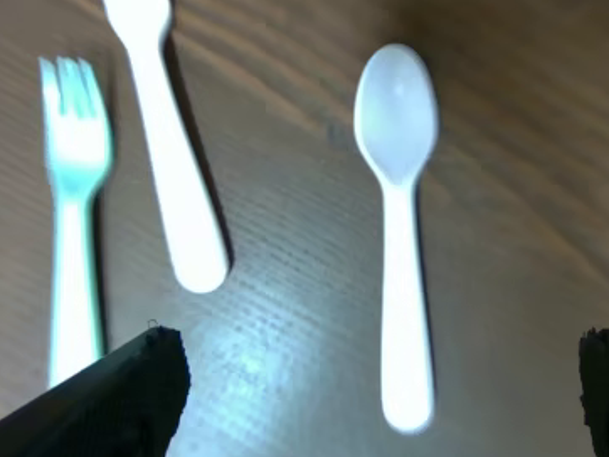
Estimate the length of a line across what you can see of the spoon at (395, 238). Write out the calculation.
Actual size ≈ 16.1 cm
Endpoints: (395, 44), (395, 427)
Size in the image = 427 - 44 = 383 px
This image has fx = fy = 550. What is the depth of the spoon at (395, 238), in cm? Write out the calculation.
Depth = focal length × actual size / size in the image = 550 × 16.1 / 383 = 23.1 cm
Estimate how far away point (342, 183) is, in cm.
23.2
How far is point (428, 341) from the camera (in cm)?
23.2
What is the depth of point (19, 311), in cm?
23.6
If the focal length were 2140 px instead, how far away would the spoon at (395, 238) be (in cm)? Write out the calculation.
Depth = focal length × actual size / size in the image = 2140 × 16.1 / 383 = 90.0 cm
